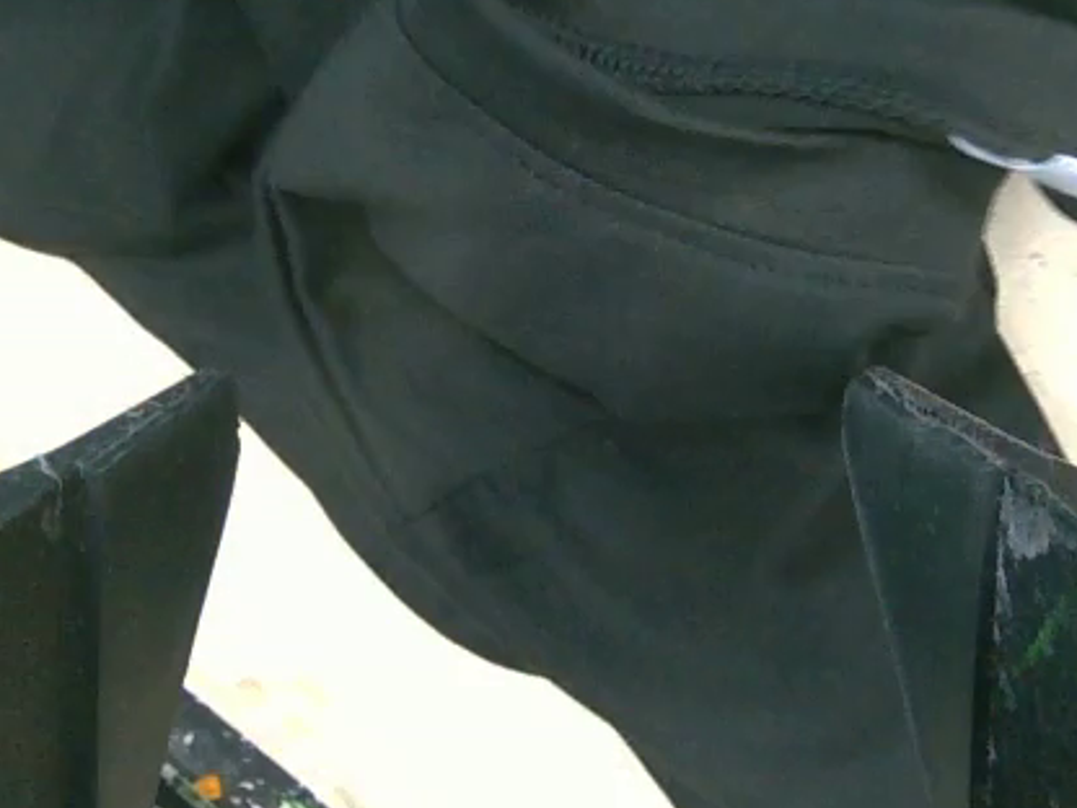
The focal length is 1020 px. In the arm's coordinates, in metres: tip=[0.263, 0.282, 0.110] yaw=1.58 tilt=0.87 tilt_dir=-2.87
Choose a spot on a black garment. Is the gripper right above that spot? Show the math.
Black garment: at (488, 40)
Spot straight below the gripper: (579, 372)
Gap right in the image ≈ -0.010 m
Gap up in the image ≈ 0.052 m
Image right, in the arm's axes = (cos(yaw), sin(yaw)) = (cos(1.58), sin(1.58)) = (-0.009, 1.000)
Image up, in the arm's axes = (-sin(yaw), cos(yaw)) = (-1.000, -0.009)
Move = gap right × image right + gap up × image up = -0.010 × (-0.009, 1.000) + 0.052 × (-1.000, -0.009) = (-0.052, -0.010) m
Target = tip + move = (0.263, 0.282) + (-0.052, -0.010) = (0.211, 0.272) m
Length of the move = √((-0.052)² + (-0.010)²) = 0.053 m
Lined up (within 0.02 m)? 0.053 ≥ 0.02, so no
